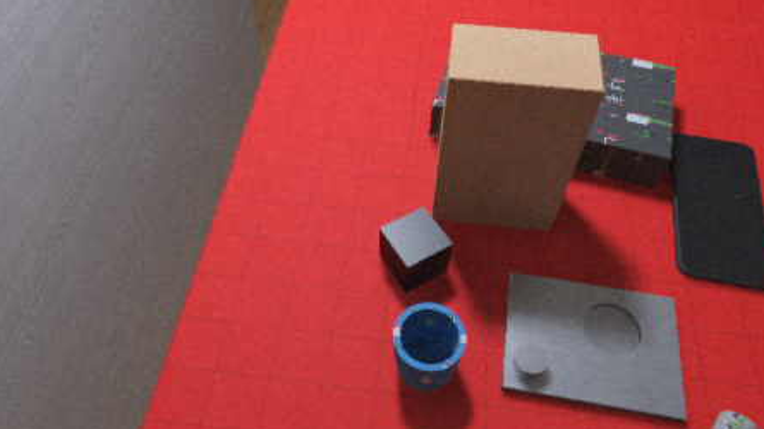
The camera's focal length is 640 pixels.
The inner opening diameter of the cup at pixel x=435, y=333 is 41mm.
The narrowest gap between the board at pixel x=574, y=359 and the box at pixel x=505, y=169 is 48mm.
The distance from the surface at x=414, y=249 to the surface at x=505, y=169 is 93mm.
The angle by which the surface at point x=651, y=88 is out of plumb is 90 deg.
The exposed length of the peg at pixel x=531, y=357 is 12mm.
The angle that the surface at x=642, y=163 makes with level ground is 90 deg.
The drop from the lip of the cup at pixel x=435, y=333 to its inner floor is 43mm.
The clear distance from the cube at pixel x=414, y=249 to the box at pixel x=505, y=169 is 18mm.
